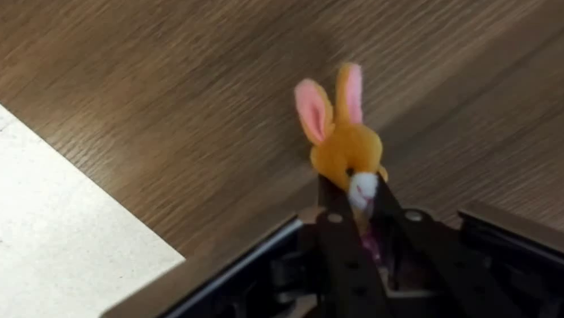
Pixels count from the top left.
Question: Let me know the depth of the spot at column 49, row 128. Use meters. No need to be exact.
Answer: 0.20 meters

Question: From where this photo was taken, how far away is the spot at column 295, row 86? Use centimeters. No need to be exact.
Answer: 19 centimeters

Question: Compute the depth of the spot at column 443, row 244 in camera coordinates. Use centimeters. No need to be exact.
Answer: 11 centimeters

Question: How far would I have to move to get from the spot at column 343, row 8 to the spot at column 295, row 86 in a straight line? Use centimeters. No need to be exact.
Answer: 4 centimeters

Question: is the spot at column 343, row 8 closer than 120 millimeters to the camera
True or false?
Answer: false

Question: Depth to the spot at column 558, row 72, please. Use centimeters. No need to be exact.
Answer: 19 centimeters

